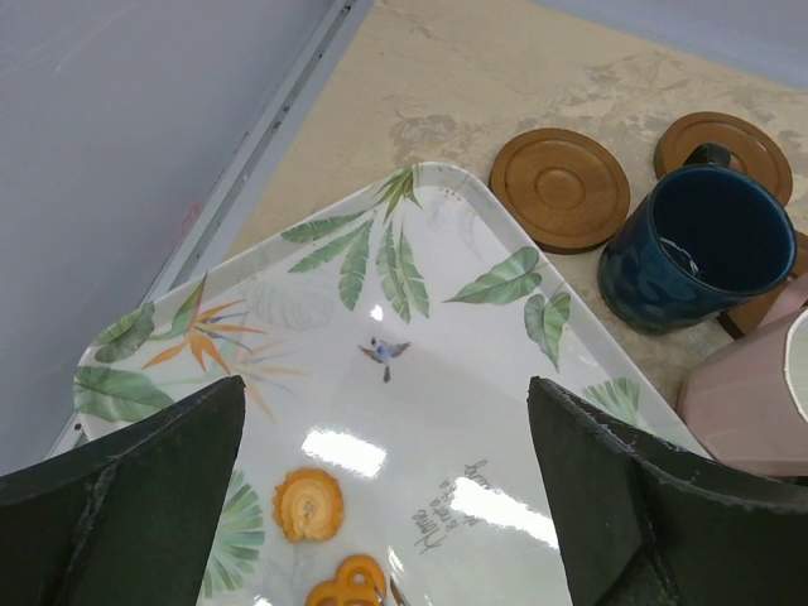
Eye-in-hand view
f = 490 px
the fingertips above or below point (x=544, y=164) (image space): below
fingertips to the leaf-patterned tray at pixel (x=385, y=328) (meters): 0.185
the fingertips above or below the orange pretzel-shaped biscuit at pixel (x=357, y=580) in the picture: above
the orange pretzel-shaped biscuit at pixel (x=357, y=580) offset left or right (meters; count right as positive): -0.022
